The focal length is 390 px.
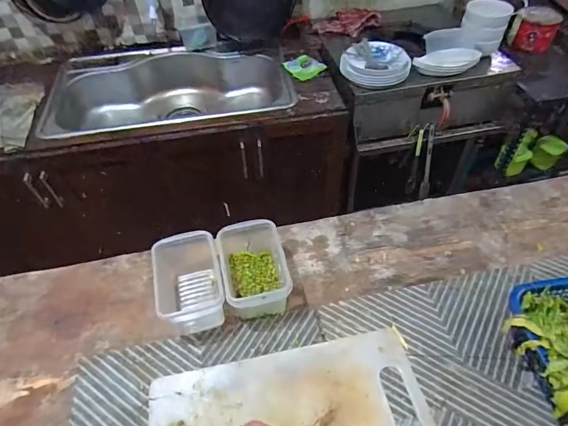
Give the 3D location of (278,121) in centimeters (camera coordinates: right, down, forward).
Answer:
(-1.7, -30.0, 126.6)

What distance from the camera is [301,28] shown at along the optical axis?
1550 mm

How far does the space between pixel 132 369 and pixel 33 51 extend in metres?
1.467

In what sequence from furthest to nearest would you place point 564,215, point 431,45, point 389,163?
point 389,163, point 431,45, point 564,215

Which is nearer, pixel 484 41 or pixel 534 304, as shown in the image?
pixel 534 304

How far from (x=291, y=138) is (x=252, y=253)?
65.5 centimetres

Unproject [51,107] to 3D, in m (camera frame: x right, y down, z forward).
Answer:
(-0.798, -0.364, 1.329)

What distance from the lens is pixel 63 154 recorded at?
125.4 centimetres

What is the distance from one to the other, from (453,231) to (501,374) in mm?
280

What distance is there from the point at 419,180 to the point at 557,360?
950mm

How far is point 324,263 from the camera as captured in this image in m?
0.744

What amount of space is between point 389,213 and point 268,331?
37.0 cm

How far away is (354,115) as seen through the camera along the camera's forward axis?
1360mm

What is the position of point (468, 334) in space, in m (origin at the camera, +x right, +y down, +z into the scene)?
(0.302, 0.199, 0.632)

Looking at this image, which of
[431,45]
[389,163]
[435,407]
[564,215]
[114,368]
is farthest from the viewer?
[389,163]

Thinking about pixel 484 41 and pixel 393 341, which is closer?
pixel 393 341

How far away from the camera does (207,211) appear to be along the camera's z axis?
1389mm

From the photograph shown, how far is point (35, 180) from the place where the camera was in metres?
1.247

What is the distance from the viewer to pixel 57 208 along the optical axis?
1.315 m

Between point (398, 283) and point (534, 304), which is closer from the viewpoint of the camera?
point (534, 304)

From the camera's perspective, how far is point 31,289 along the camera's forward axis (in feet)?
2.401

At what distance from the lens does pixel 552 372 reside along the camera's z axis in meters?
0.501

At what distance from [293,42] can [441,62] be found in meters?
0.598
